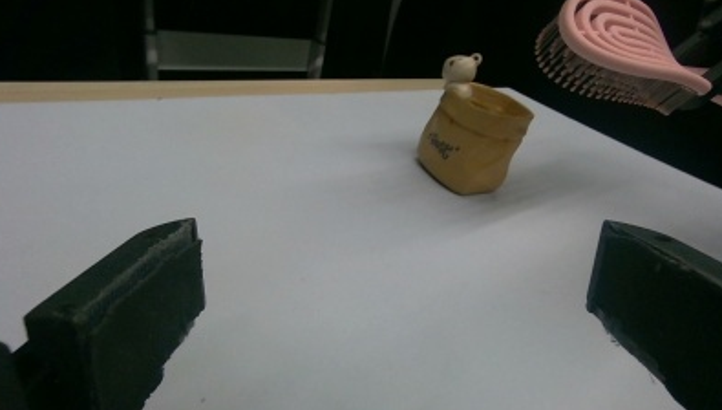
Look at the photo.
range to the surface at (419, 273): 25 centimeters.
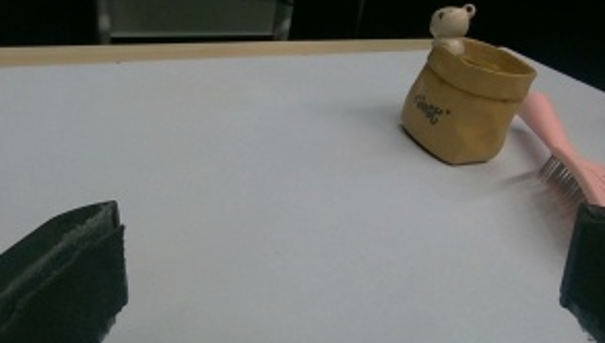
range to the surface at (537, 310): 23 centimeters.
